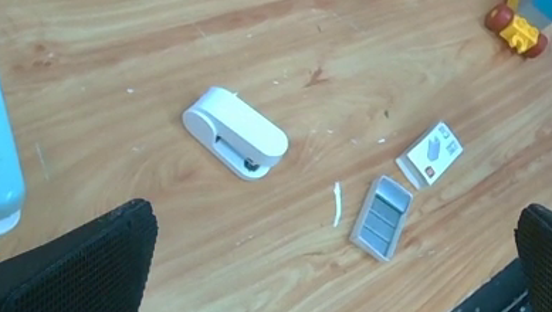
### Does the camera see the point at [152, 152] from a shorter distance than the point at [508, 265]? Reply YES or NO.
YES

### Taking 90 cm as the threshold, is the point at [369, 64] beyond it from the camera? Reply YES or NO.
NO

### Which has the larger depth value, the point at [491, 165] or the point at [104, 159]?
The point at [491, 165]

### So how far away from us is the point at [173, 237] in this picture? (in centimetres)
38.0 cm

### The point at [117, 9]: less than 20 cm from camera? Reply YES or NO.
NO

